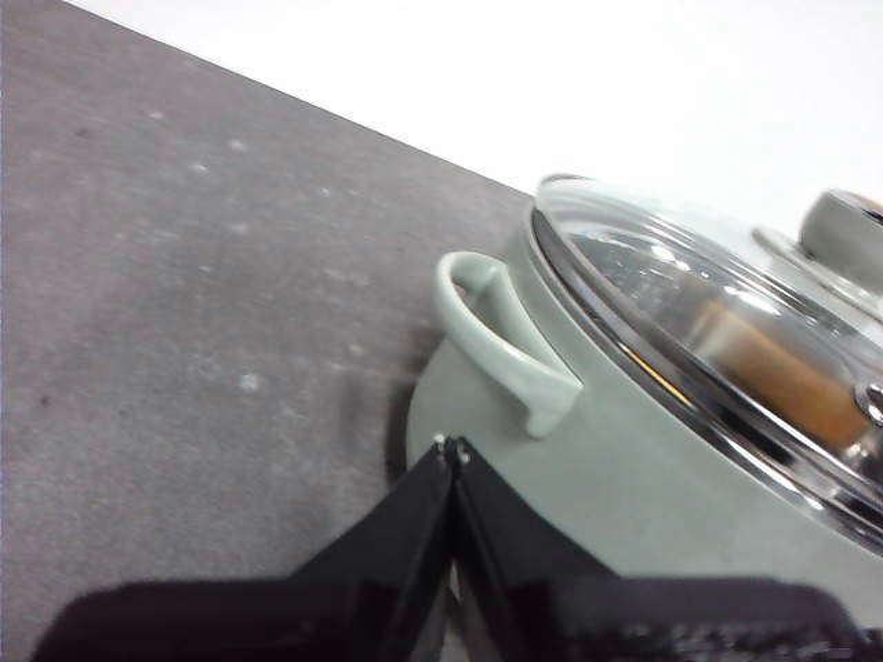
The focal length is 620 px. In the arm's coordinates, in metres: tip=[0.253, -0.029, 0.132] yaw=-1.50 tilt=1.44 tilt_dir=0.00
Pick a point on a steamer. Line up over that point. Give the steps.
Steamer: at (621, 470)
Going straight down, the gripper lands: below the image
Error right in the image ≈ 0.061 m
Error up in the image ≈ 0.038 m
Image right, in the arm's axes = (cos(yaw), sin(yaw)) = (cos(-1.50), sin(-1.50)) = (0.071, -0.997)
Image up, in the arm's axes = (-sin(yaw), cos(yaw)) = (0.997, 0.071)
Move = error right · image right + error up · image up = 0.061 · (0.071, -0.997) + 0.038 · (0.997, 0.071) = (0.042, -0.058) m
New position = tip + move = (0.253, -0.029) + (0.042, -0.058) = (0.295, -0.087) m
Length of the move = √(0.042² + (-0.058)²) = 0.072 m
Lined up to begin with (within 0.02 m)? 0.072 ≥ 0.02, so no
